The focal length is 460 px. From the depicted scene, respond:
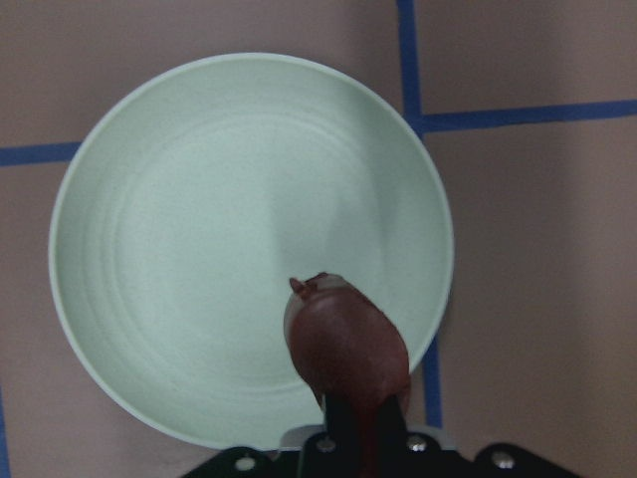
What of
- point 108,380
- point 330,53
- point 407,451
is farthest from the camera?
point 330,53

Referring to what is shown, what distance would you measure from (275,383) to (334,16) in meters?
0.20

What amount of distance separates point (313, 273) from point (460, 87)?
0.436ft

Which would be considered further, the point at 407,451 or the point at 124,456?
the point at 124,456

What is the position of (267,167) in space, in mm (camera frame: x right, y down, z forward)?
(-30, -38, 249)

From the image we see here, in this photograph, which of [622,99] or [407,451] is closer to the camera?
[407,451]

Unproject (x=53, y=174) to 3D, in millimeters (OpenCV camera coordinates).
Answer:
(-144, -34, 246)

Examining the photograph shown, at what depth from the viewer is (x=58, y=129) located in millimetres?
245

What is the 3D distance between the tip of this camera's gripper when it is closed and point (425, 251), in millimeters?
106

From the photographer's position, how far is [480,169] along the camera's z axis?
26.1cm

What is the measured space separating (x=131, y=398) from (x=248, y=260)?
0.09 meters

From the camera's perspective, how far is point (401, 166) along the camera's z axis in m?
0.24

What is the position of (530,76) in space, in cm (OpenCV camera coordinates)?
(11.7, -9.2, 26.0)

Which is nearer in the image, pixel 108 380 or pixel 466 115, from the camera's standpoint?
pixel 108 380

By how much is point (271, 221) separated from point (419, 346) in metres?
0.10

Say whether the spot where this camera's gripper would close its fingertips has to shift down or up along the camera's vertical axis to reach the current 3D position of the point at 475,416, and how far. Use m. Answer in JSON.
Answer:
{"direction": "down", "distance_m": 0.045}

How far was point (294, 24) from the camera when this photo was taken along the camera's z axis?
0.821 feet

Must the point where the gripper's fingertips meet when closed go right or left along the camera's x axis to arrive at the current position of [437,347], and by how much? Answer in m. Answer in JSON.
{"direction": "right", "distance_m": 0.054}

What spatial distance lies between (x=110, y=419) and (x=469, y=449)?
0.20 meters

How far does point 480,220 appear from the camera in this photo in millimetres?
263

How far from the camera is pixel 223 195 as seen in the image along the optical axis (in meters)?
0.25

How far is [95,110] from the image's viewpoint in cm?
24.5

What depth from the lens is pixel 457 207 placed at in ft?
0.86

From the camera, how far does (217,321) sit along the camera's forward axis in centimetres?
25.1

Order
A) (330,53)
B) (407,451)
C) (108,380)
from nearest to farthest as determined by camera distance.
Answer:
(407,451) < (108,380) < (330,53)

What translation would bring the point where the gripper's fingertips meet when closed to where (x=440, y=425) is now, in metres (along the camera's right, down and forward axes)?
(0.056, 0.050, 0.106)

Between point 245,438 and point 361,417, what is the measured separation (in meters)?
0.11
